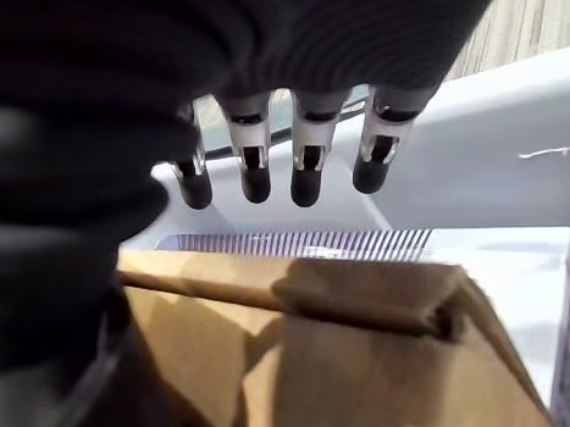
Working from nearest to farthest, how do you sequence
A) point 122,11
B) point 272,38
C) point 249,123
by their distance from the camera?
point 122,11 → point 272,38 → point 249,123

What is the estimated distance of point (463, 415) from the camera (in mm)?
70

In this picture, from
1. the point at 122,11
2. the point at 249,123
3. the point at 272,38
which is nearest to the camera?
the point at 122,11

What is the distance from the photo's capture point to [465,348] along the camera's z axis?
73 millimetres

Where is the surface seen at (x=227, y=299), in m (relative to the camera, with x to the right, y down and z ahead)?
(-0.015, 0.022, 0.097)

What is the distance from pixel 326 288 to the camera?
8.1 centimetres

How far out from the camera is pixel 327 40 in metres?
0.08

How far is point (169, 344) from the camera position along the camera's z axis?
9.7cm

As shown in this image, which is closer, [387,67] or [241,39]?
[241,39]

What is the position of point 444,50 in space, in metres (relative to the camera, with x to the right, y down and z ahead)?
(0.032, -0.033, 0.085)

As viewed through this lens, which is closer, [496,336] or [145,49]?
[145,49]

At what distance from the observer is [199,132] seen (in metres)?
0.08

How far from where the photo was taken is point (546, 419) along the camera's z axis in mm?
98

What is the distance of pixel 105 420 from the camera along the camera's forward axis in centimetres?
5.5

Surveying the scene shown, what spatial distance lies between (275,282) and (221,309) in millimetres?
19

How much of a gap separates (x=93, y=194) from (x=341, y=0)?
0.169 ft

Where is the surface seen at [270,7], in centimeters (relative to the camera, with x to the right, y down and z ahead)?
(-0.3, -3.2, 6.4)

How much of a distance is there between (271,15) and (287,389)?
0.07 meters

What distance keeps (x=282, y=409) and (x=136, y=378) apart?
3.1 centimetres

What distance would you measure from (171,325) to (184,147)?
55 millimetres

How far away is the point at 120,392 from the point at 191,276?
0.160 ft

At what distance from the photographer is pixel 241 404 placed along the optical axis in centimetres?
8.0

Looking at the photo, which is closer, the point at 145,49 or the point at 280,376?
the point at 145,49
